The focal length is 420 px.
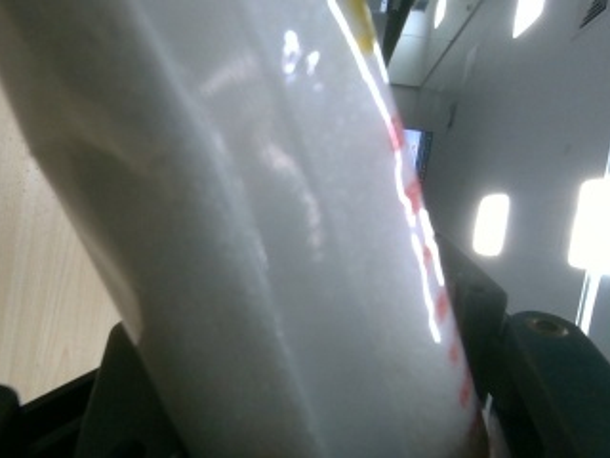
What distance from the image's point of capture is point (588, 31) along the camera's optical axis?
81.35 inches

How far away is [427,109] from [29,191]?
11.410 feet

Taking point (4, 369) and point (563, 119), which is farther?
point (563, 119)

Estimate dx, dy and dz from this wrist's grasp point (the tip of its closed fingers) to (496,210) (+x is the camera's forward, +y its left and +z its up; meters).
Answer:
(2.609, -1.221, 0.123)

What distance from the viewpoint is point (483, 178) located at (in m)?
2.837

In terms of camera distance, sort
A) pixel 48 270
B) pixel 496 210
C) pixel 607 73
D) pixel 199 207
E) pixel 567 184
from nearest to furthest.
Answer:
pixel 199 207
pixel 48 270
pixel 607 73
pixel 567 184
pixel 496 210

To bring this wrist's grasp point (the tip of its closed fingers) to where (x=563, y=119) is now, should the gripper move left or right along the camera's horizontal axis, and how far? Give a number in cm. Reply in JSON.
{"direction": "right", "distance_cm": 132.9}

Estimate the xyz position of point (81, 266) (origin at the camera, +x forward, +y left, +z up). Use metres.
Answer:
(0.295, 0.165, -0.027)

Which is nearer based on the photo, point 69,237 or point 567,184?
point 69,237

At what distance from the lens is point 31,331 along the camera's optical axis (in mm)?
251

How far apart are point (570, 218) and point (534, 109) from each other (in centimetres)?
66.4

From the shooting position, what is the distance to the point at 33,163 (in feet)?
0.735

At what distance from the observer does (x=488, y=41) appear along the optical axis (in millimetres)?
2738

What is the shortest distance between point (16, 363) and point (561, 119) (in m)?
2.564

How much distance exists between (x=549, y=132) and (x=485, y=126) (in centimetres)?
55.3

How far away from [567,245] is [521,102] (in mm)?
884

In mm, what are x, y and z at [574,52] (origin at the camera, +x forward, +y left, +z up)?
(2141, -1349, 884)

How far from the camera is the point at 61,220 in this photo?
26.2 centimetres

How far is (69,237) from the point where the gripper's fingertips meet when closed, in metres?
0.229

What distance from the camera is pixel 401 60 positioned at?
3.327 meters

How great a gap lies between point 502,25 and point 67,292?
3.016m

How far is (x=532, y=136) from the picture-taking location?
7.895 ft

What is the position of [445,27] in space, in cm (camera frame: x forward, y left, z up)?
(318.0, -105.6, 152.2)

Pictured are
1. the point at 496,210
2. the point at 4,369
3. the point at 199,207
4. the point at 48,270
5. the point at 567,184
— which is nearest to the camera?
the point at 199,207

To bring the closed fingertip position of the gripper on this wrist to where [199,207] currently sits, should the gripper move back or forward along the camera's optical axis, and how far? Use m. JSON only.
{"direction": "back", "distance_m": 0.061}

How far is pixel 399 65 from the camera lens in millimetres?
3341
